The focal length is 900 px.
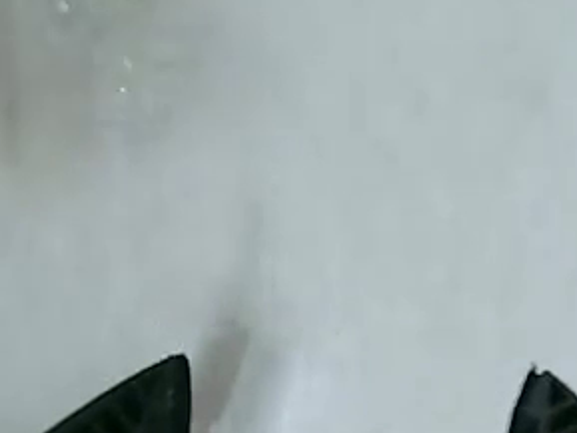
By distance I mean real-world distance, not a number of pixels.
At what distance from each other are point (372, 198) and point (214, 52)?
45 millimetres

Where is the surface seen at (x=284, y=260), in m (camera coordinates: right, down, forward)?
(-0.001, 0.009, 0.193)

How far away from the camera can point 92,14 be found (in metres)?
0.181

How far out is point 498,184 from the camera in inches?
7.87

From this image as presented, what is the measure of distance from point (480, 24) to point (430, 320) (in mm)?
64

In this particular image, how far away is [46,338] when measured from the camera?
0.186 metres

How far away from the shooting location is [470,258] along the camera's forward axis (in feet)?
0.659

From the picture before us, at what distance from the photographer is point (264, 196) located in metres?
0.191

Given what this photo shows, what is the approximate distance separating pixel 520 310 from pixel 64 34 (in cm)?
11.5

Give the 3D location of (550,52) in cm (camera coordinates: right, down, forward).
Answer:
(5.6, -3.5, 19.9)

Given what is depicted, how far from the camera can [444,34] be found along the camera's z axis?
194 mm

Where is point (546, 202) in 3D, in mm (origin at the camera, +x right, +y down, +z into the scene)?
(57, -3, 202)

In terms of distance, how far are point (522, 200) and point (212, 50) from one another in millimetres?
75

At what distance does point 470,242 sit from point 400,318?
0.074ft

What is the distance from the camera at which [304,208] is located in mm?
193

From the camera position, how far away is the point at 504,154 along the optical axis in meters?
0.199

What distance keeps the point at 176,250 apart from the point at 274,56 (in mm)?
45

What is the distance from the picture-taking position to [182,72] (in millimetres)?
185
